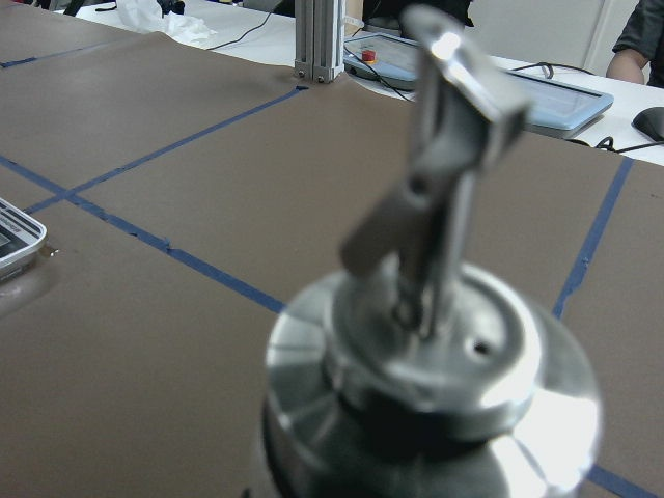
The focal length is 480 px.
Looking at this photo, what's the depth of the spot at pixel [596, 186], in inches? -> About 18.4 inches from the camera.
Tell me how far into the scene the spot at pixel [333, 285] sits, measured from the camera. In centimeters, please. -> Around 14.2 centimeters.
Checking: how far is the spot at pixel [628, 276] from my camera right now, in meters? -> Maybe 0.357 meters.
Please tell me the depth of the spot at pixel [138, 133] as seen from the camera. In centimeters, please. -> I'd estimate 52.9 centimeters.
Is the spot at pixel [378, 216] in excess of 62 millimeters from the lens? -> Yes.
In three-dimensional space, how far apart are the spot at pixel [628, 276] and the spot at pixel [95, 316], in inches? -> Looks like 14.7 inches.
